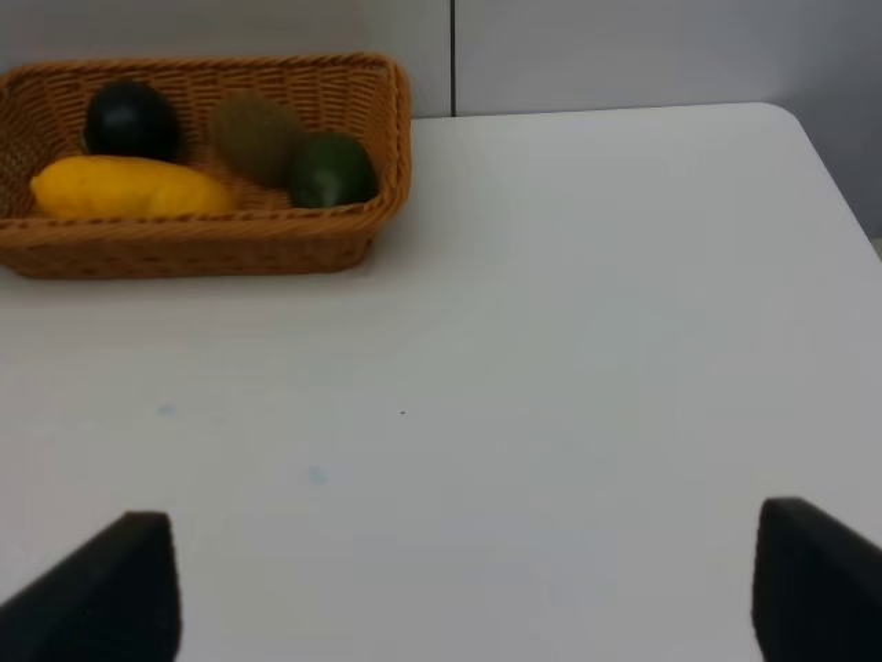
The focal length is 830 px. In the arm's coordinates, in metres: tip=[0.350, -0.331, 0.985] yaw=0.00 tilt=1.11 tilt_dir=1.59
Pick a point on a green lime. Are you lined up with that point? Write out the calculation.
Green lime: pixel (332, 168)
Spot straight below the gripper: below the picture
Error right in the picture ≈ -0.076 m
Error up in the picture ≈ 0.346 m
Picture right, in the arm's axes = (cos(yaw), sin(yaw)) = (cos(0.00), sin(0.00)) = (1.000, 0.000)
Picture up, in the arm's axes = (-sin(yaw), cos(yaw)) = (0.000, 1.000)
Move = error right × picture right + error up × picture up = -0.076 × (1.000, 0.000) + 0.346 × (0.000, 1.000) = (-0.076, 0.346) m
Target = tip + move = (0.350, -0.331) + (-0.076, 0.346) = (0.274, 0.015) m
Distance to move = √((-0.076)² + 0.346²) = 0.354 m
Lined up (within 0.02 m)? 0.354 ≥ 0.02, so no
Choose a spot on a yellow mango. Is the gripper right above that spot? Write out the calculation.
Yellow mango: pixel (126, 188)
Spot straight below the gripper: below the picture
Error right in the picture ≈ -0.195 m
Error up in the picture ≈ 0.330 m
Picture right, in the arm's axes = (cos(yaw), sin(yaw)) = (cos(0.00), sin(0.00)) = (1.000, 0.000)
Picture up, in the arm's axes = (-sin(yaw), cos(yaw)) = (0.000, 1.000)
Move = error right × picture right + error up × picture up = -0.195 × (1.000, 0.000) + 0.330 × (0.000, 1.000) = (-0.195, 0.330) m
Target = tip + move = (0.350, -0.331) + (-0.195, 0.330) = (0.155, -0.001) m
Distance to move = √((-0.195)² + 0.330²) = 0.383 m
Lined up (within 0.02 m)? 0.383 ≥ 0.02, so no
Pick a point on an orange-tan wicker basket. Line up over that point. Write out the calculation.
Orange-tan wicker basket: pixel (393, 153)
Spot straight below the gripper: below the picture
Error right in the picture ≈ -0.039 m
Error up in the picture ≈ 0.351 m
Picture right, in the arm's axes = (cos(yaw), sin(yaw)) = (cos(0.00), sin(0.00)) = (1.000, 0.000)
Picture up, in the arm's axes = (-sin(yaw), cos(yaw)) = (0.000, 1.000)
Move = error right × picture right + error up × picture up = -0.039 × (1.000, 0.000) + 0.351 × (0.000, 1.000) = (-0.039, 0.351) m
Target = tip + move = (0.350, -0.331) + (-0.039, 0.351) = (0.311, 0.020) m
Distance to move = √((-0.039)² + 0.351²) = 0.353 m
Lined up before the move (within 0.02 m)? 0.353 ≥ 0.02, so no
